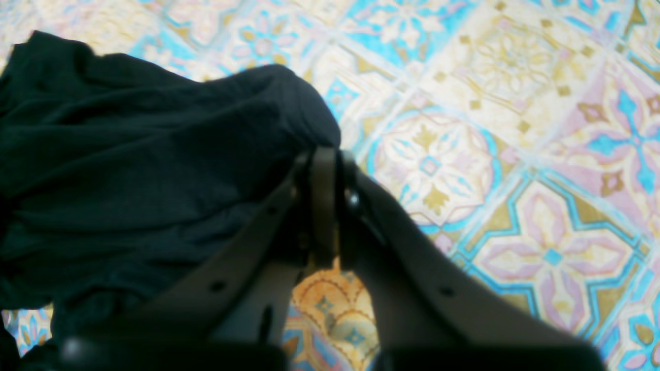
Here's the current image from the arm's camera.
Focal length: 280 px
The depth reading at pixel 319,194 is 9.6 cm.
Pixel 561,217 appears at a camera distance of 16.5 cm.
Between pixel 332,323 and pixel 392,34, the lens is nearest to pixel 332,323.
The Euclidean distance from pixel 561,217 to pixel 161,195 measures 25.7 cm.
